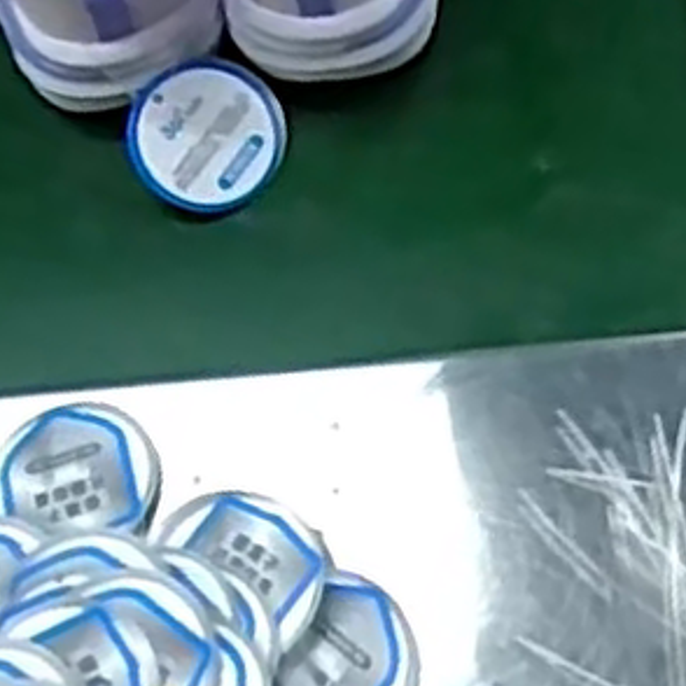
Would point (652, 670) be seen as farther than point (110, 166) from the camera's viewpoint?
No

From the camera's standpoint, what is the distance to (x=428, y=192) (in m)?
0.49

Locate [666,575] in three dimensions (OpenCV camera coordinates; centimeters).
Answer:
(8.6, 6.1, 40.2)

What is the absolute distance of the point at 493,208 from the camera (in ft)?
1.58

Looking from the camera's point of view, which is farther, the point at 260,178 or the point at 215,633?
the point at 260,178

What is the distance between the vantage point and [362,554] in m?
0.41

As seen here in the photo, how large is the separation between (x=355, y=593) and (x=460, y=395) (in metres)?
0.06

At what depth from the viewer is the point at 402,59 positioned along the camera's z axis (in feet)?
1.64

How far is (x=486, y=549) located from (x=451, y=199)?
125 mm

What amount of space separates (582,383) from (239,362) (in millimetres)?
105

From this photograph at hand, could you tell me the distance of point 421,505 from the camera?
42.1 centimetres

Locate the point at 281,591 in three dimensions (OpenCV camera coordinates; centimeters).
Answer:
(-1.6, 6.5, 40.7)

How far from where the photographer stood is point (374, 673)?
0.40 m

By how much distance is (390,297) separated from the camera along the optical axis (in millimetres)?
469

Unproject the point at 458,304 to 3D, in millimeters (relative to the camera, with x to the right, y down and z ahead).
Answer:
(36, -12, 466)

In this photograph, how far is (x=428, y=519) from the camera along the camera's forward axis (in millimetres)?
419

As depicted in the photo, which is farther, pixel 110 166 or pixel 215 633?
pixel 110 166

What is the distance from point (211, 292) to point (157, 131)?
0.06 metres

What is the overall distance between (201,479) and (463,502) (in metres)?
0.07

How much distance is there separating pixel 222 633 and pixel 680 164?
0.21 m

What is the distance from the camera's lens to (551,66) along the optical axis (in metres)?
0.50
